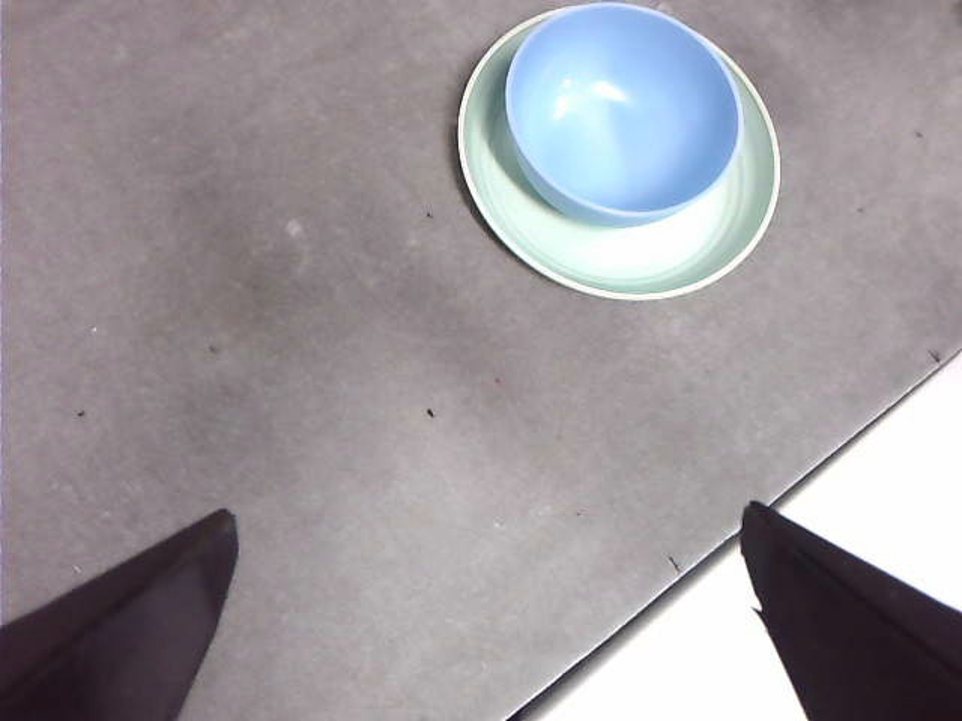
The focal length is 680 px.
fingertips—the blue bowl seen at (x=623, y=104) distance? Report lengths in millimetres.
About 384mm from the blue bowl.
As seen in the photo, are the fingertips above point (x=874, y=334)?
No.
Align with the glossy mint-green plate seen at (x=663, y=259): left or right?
Right, that's it.
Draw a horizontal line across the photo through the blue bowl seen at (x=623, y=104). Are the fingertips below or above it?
In the photo, the fingertips are below the blue bowl seen at (x=623, y=104).
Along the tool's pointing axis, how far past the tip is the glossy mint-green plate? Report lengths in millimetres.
That'd be 309mm.
